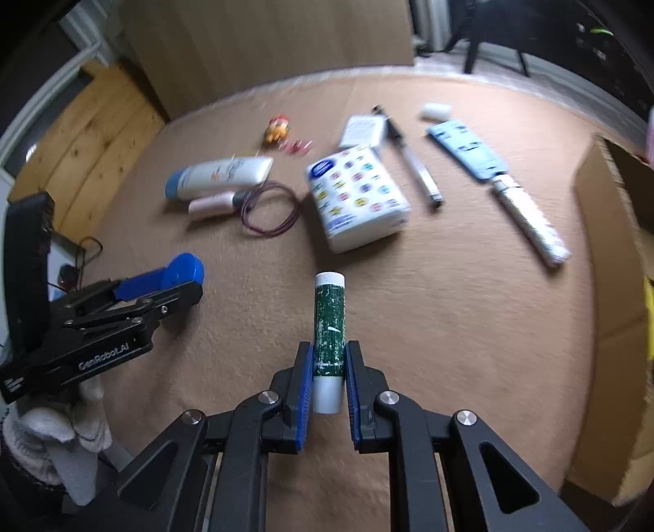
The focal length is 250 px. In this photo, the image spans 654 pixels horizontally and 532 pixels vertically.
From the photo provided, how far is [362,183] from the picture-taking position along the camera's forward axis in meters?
0.16

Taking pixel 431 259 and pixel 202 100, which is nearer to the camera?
pixel 431 259

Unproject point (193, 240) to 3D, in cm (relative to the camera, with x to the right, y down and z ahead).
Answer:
(-13.8, -4.4, 22.9)

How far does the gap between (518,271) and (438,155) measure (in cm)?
11.9

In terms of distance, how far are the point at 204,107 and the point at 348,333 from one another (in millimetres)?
553

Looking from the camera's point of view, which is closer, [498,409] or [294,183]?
[498,409]

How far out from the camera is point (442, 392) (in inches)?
4.96

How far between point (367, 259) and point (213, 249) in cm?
14.0

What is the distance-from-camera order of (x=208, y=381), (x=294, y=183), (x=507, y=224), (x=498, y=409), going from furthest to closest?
(x=294, y=183), (x=208, y=381), (x=507, y=224), (x=498, y=409)

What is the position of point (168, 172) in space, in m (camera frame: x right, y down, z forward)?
(-0.255, -0.176, 0.314)

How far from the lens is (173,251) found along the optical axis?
23.4cm

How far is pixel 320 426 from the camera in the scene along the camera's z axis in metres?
0.14

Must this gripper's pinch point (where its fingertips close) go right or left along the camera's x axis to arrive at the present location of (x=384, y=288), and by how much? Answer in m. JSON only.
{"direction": "right", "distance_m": 0.035}

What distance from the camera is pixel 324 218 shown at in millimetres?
158

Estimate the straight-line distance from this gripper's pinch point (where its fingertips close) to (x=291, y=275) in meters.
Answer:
0.07

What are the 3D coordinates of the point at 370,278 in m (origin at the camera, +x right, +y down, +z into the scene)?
(0.028, -0.003, 0.164)

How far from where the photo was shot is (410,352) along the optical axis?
0.14 metres

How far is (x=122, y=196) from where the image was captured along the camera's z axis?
365 mm

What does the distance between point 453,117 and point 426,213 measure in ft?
0.46

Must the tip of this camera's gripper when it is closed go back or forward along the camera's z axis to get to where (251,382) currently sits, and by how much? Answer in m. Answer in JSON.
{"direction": "forward", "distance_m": 0.030}

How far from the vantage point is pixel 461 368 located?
0.13 meters

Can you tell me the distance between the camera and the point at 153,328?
0.12 m

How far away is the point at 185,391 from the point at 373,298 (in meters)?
0.17

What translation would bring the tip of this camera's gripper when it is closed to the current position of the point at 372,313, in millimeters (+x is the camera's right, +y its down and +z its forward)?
(27, -18, 26)

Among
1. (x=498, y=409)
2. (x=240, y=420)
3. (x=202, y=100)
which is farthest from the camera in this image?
(x=202, y=100)

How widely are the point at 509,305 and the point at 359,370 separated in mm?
111

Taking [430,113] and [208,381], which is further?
[430,113]
